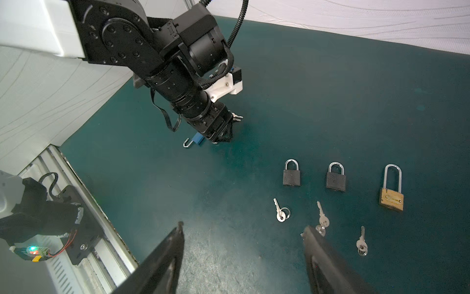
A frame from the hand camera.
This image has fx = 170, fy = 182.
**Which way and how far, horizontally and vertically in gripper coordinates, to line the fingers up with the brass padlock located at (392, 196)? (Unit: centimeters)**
It's 24.3 centimetres right and 10.8 centimetres down.

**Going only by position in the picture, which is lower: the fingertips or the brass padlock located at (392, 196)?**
The fingertips are lower in the picture.

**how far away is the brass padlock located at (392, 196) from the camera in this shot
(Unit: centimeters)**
About 26.8 centimetres from the camera.

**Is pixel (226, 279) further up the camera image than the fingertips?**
No.

